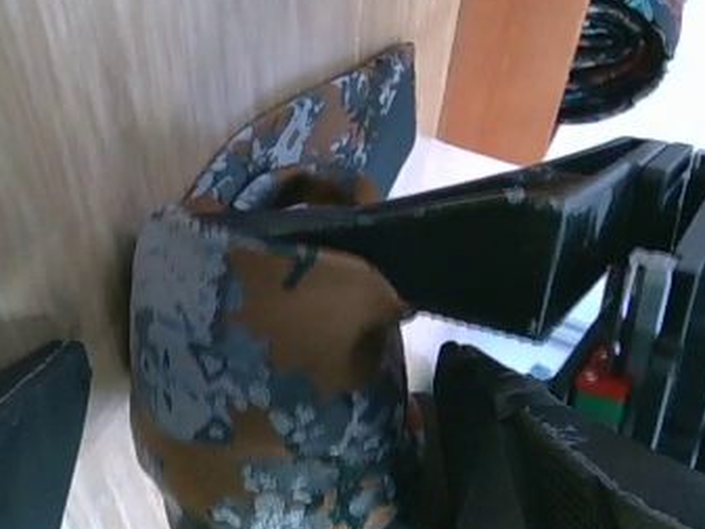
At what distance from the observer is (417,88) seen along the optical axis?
0.322 meters

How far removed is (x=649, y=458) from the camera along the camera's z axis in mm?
95

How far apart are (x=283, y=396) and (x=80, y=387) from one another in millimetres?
38

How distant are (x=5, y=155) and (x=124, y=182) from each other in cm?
3.4

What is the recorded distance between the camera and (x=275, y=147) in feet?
0.640

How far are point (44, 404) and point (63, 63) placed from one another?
5.1 centimetres

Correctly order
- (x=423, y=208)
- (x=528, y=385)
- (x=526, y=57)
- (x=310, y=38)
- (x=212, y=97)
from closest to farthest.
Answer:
(x=528, y=385), (x=423, y=208), (x=212, y=97), (x=310, y=38), (x=526, y=57)

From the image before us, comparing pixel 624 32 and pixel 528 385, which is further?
pixel 624 32

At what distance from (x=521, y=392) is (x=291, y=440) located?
0.125ft

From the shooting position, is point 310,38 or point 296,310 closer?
point 296,310

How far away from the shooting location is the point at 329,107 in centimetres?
21.7

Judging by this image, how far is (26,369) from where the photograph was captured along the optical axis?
115mm

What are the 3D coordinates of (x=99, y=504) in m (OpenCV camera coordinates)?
(-0.058, 0.055, 0.183)

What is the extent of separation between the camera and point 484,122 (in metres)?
0.367

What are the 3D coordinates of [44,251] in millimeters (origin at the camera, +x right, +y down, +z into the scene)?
(-51, -2, 131)

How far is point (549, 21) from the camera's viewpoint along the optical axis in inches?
12.87

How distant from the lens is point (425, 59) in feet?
1.041

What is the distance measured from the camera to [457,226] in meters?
0.133

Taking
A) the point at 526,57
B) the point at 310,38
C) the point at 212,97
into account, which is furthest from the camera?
the point at 526,57

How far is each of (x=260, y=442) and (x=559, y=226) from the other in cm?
5.7

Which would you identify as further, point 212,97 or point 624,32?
point 624,32

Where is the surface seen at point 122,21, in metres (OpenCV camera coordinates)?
(-0.037, -0.039, 0.129)

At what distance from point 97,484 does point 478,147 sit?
0.249 m
